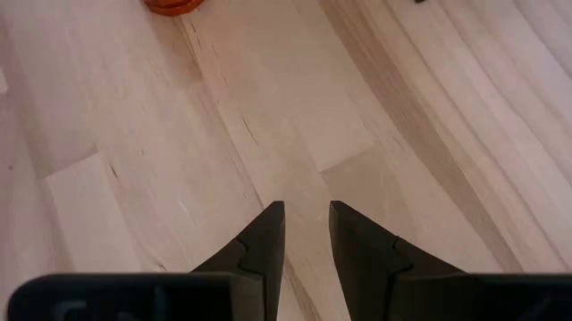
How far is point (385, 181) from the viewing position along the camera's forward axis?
0.686 ft

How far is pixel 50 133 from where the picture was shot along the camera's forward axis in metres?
0.215

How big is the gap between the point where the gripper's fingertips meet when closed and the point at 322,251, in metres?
0.100

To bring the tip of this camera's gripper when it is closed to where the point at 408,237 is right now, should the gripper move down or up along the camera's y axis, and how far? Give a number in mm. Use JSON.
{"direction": "down", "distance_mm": 34}

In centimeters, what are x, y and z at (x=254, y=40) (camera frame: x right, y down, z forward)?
(-2.3, -9.7, 23.2)

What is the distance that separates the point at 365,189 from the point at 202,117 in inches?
5.14

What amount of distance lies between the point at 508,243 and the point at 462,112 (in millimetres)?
99

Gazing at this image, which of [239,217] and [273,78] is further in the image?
[273,78]

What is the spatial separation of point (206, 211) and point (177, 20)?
157mm

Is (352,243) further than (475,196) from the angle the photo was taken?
No

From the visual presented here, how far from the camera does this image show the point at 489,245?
0.659ft

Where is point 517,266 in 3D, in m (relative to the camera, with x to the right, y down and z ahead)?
(0.162, 0.072, 0.199)

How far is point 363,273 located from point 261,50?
198 millimetres

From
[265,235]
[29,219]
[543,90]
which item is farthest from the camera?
[543,90]

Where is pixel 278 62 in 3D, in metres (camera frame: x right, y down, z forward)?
(-0.004, -0.078, 0.228)

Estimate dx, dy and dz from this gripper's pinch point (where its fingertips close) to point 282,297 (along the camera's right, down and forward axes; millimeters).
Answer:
(-11, 71, 83)

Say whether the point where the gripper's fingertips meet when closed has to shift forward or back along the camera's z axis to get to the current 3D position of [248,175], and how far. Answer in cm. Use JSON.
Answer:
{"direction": "forward", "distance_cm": 10.0}

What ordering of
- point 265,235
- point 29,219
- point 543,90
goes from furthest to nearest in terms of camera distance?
point 543,90 > point 29,219 > point 265,235

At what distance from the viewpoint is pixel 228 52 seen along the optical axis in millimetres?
230

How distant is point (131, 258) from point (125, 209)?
3.3 centimetres

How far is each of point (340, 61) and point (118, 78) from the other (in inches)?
6.83

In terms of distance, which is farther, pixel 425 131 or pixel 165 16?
pixel 165 16

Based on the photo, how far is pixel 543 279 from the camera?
0.037m

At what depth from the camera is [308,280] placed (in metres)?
0.195

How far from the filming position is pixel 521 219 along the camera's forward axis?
0.205m

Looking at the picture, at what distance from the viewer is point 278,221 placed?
0.285 ft

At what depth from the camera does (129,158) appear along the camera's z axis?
0.211m
